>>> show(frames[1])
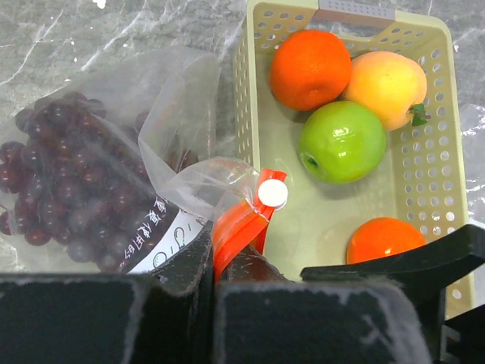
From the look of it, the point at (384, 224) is 31.7 centimeters from the camera.
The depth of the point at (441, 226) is 31.2 centimeters.
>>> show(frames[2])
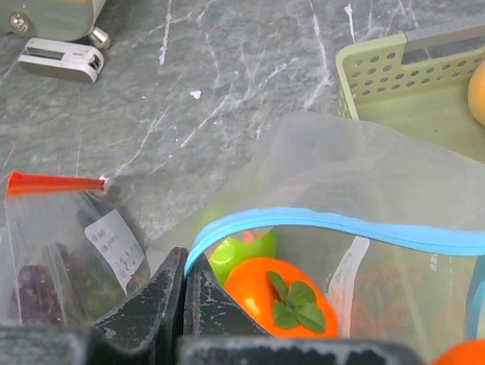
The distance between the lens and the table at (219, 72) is 48.7 centimeters.
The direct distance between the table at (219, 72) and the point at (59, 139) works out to 20.4 centimeters.
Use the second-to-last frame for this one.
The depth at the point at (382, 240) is 30.7 centimeters.
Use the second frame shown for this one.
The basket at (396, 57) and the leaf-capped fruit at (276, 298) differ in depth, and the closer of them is the leaf-capped fruit.
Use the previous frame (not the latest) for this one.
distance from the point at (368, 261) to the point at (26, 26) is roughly 34.2 centimeters
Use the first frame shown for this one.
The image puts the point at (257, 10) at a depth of 26.4 centimeters.
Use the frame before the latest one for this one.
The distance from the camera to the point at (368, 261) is 21.5 centimeters.
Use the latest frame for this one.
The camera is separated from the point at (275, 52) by 49.1 centimeters.
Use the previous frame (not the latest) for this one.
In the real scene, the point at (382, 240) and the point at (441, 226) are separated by 6.2 centimeters, point to point.
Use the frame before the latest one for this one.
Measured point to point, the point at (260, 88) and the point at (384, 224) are 18.7 centimeters apart.
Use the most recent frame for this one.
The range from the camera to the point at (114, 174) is 44.4 centimeters.
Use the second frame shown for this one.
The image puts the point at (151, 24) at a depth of 52.7 centimeters.
